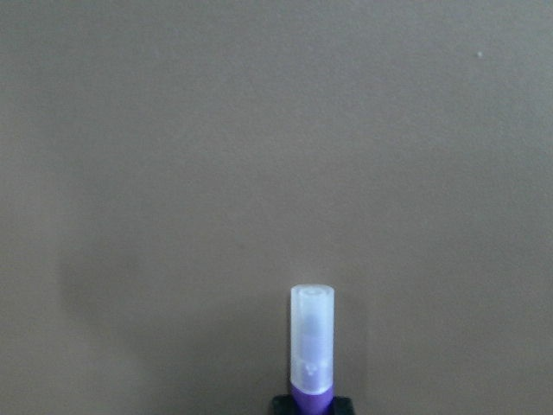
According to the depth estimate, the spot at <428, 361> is 6.1 inches from the camera.
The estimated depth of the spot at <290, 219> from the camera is 5.9 inches.
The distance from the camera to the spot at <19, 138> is 5.8 inches.
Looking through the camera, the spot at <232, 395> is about 6.2 inches away.
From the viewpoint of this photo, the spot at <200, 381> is 6.2 inches away.
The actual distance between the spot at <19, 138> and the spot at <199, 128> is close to 2.6 inches.
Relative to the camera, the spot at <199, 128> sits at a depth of 5.8 inches.
